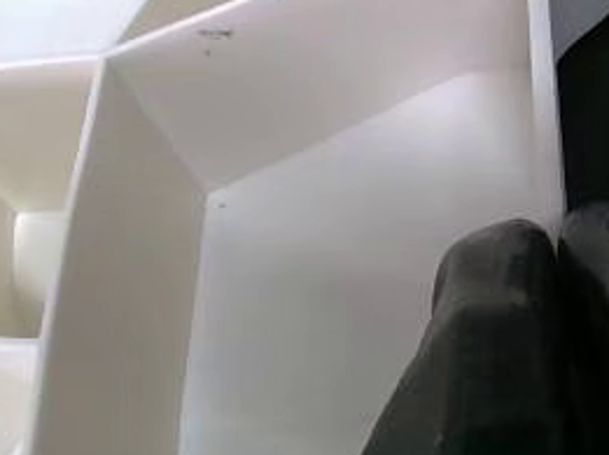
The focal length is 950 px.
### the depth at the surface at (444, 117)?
The camera is 15.9 centimetres from the surface at (444, 117).

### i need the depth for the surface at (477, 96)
I'd say 15.8 centimetres.

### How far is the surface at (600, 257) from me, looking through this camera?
About 7.8 centimetres from the camera.

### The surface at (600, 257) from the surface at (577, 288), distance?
That's roughly 0.3 centimetres.

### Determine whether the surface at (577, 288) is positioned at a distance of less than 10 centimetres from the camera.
Yep.

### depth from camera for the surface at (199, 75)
Roughly 15.0 centimetres.

